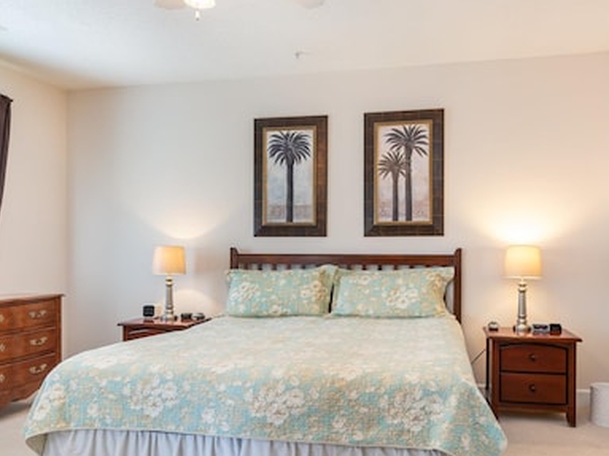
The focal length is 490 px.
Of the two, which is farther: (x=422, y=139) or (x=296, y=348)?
(x=422, y=139)

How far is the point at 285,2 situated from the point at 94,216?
2934mm

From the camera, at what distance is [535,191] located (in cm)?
382

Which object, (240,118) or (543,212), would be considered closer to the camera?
(543,212)

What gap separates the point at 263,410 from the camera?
1997 mm

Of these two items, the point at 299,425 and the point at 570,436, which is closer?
the point at 299,425

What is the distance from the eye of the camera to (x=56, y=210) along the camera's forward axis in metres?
4.99

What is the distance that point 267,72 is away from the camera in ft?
14.7

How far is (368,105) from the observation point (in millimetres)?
4295

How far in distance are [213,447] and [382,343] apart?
970 mm

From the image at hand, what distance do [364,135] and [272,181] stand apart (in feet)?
3.01

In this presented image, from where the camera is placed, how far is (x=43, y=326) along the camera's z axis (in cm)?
401

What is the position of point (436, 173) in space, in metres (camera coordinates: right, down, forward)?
(1.12, -0.45, 4.05)

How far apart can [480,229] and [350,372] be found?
7.83 feet

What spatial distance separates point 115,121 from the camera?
501 centimetres

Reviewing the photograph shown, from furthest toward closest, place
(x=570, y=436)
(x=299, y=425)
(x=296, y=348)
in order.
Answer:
(x=570, y=436) > (x=296, y=348) > (x=299, y=425)

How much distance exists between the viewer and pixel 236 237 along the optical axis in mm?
4564

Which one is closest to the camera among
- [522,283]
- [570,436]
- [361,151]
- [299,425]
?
[299,425]

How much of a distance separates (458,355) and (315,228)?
89.4 inches

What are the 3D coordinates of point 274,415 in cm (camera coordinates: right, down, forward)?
(-12, 77, 198)

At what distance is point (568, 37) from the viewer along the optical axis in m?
3.51

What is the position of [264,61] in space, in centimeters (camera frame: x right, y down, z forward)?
(-31, -137, 422)

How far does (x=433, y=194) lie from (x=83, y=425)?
297cm
